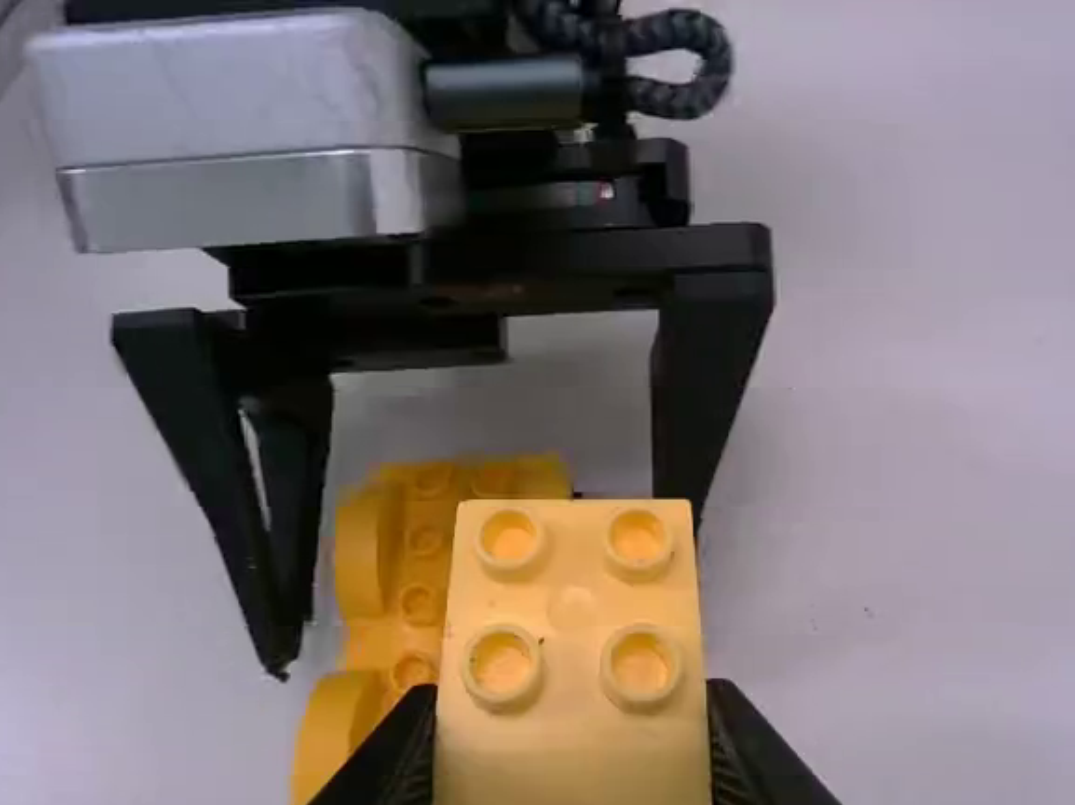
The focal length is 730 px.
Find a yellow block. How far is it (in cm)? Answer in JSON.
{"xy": [571, 763], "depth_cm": 8.1}
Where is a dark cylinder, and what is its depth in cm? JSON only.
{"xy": [530, 92], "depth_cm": 9.4}
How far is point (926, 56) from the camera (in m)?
0.304
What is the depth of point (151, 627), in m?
0.193
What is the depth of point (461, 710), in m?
0.084
